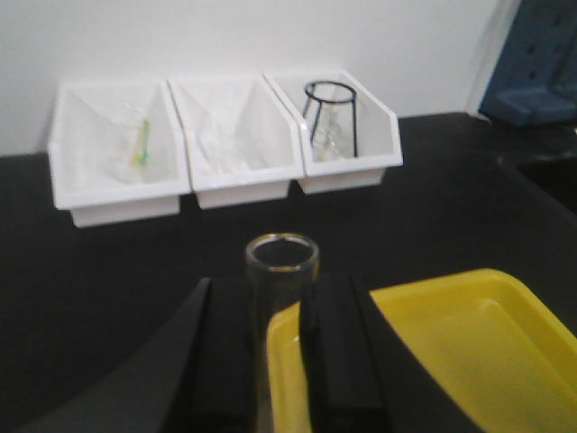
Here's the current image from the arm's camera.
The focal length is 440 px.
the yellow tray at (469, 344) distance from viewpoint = 479 mm
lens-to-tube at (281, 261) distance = 111 mm
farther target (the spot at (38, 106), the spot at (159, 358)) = The spot at (38, 106)
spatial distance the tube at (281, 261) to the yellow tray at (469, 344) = 442 mm
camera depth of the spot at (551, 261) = 598 mm
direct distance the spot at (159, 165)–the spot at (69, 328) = 269 mm
